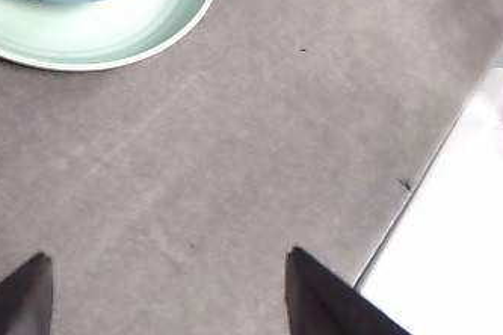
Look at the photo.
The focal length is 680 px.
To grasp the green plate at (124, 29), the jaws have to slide left.
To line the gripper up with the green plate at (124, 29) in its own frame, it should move 0.03 meters to the left and 0.03 meters down.
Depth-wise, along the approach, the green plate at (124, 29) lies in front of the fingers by 0.29 meters.
